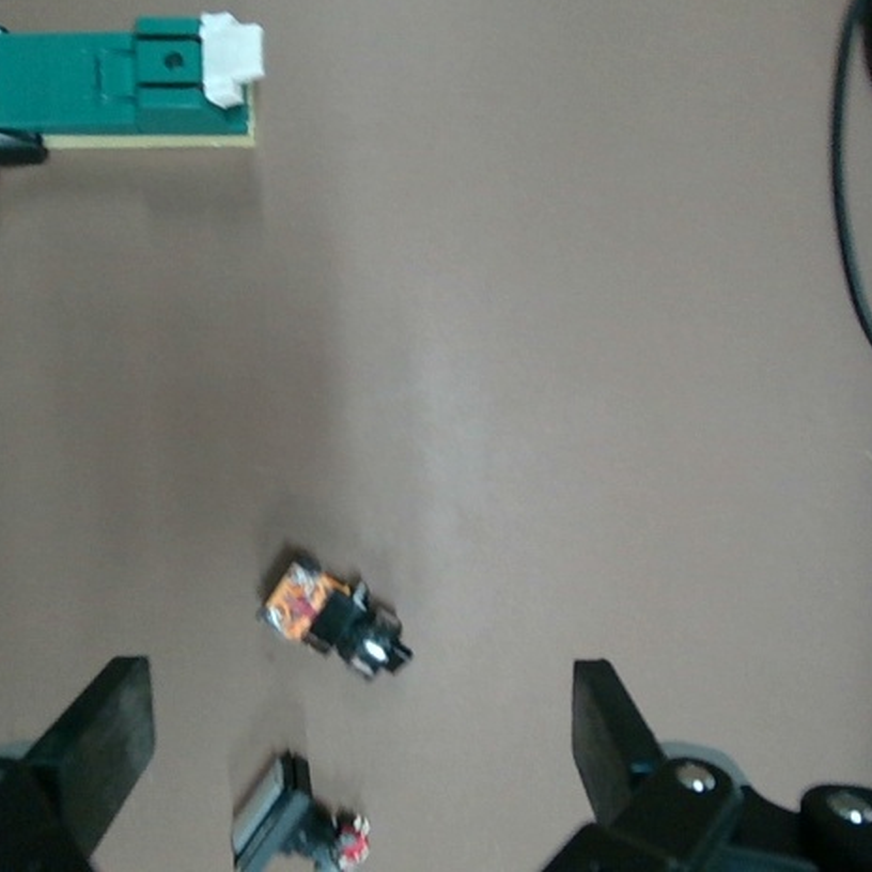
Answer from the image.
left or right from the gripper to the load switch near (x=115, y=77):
left
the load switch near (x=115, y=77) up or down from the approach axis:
up
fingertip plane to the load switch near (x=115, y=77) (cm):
20.1
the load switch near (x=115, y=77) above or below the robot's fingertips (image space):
above
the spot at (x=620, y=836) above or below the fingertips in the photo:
below
